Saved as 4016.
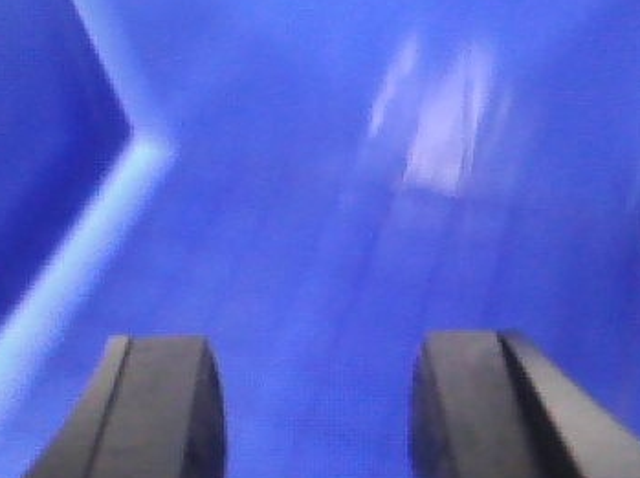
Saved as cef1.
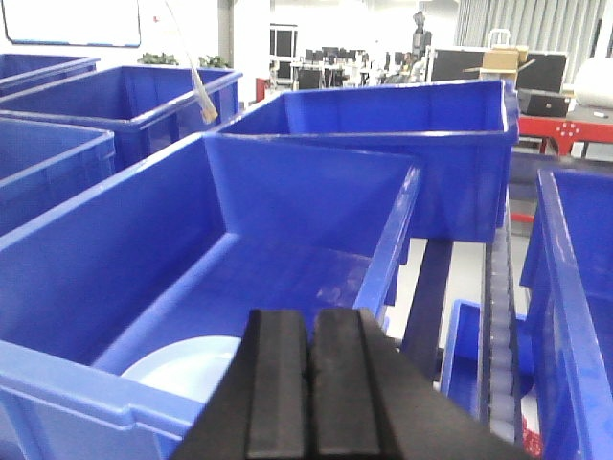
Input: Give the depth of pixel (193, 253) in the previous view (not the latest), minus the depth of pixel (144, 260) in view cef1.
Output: -15.4 centimetres
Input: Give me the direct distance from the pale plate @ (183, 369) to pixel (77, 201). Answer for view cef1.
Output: 21.3 centimetres
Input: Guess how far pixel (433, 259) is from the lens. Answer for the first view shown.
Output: 46.0 centimetres
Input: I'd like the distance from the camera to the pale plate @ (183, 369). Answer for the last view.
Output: 49.4 centimetres
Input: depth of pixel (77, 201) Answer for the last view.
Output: 51.5 centimetres
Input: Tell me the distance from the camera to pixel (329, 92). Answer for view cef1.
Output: 102.5 centimetres
